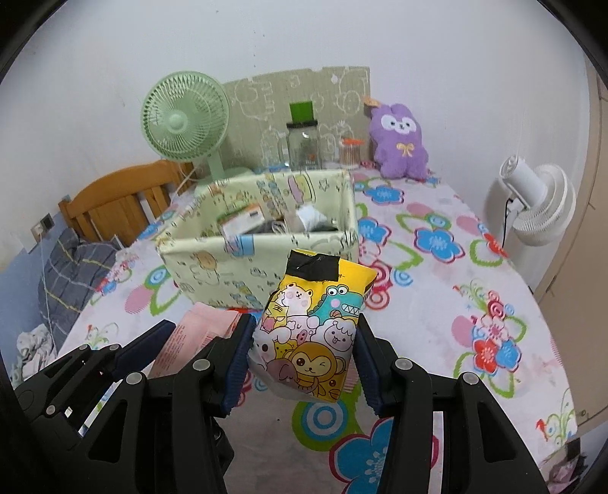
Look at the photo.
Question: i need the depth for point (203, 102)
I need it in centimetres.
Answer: 35 cm

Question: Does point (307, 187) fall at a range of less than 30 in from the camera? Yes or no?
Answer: yes

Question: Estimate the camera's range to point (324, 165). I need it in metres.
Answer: 0.60 m

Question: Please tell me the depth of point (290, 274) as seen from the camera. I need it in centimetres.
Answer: 12 cm

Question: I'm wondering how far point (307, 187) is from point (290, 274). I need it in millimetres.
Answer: 202 mm

